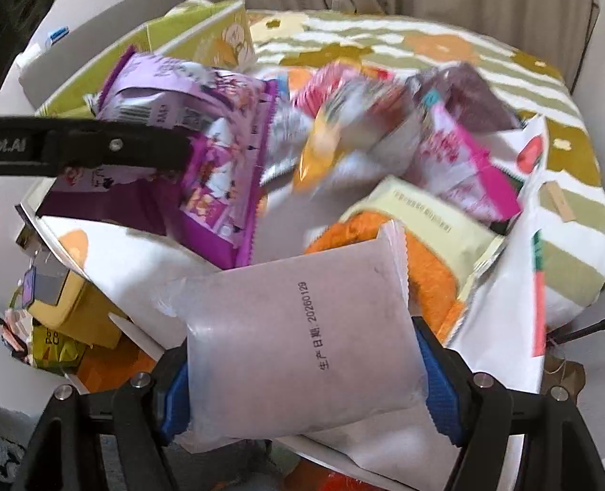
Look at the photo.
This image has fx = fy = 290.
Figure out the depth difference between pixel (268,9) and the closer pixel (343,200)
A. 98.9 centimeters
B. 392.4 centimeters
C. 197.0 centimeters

A

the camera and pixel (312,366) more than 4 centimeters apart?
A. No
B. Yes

B

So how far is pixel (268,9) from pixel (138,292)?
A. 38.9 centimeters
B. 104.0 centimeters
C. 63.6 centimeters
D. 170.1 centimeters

D

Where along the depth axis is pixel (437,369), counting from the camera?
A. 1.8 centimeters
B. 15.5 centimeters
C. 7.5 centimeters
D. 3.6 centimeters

C

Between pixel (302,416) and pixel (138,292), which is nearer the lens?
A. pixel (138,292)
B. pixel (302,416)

B

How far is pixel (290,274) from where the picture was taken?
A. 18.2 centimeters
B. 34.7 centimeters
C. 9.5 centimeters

C

